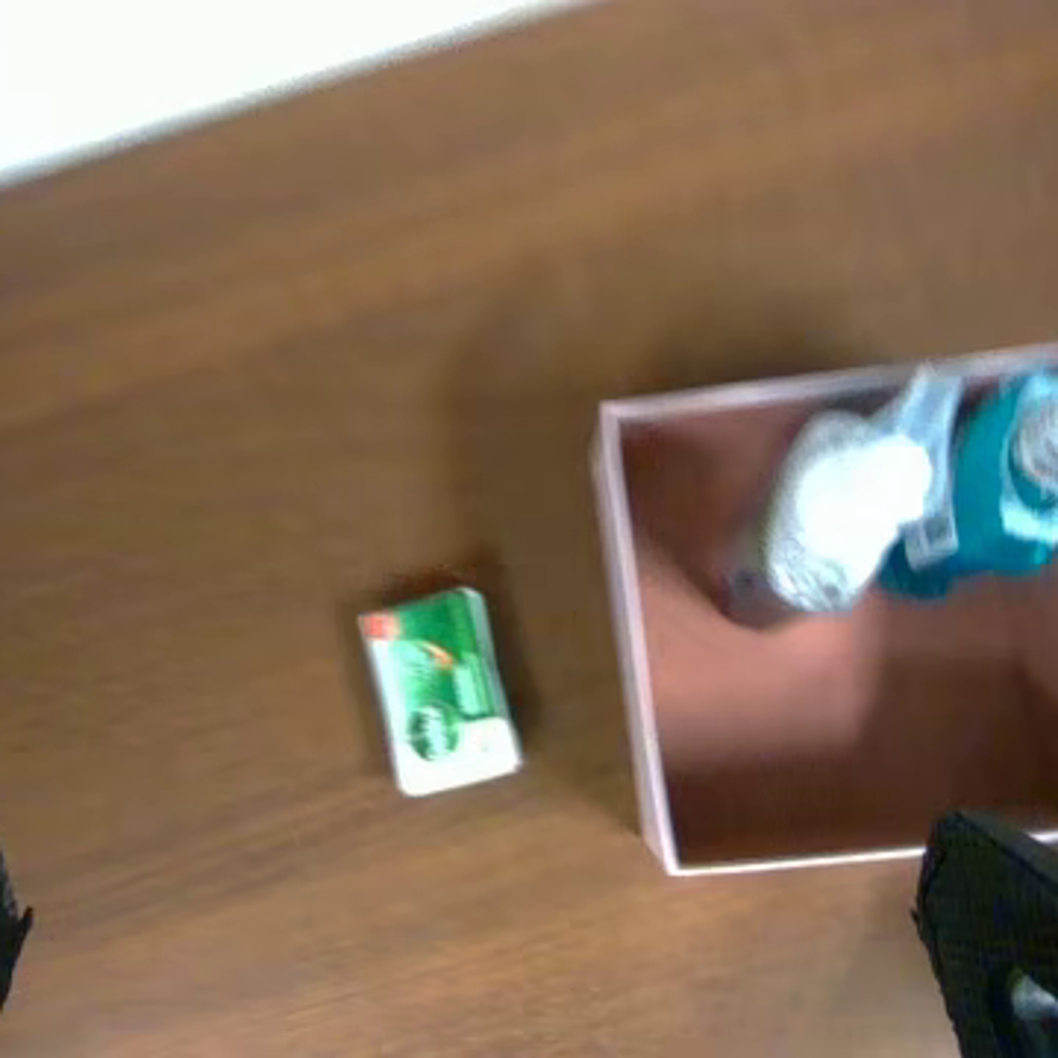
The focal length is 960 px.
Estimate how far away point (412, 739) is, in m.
0.448
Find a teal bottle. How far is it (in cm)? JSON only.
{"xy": [1053, 439], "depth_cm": 30.9}
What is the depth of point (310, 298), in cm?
52.3
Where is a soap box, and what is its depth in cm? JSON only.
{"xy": [427, 636], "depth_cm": 45.6}
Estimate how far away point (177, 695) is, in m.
0.489
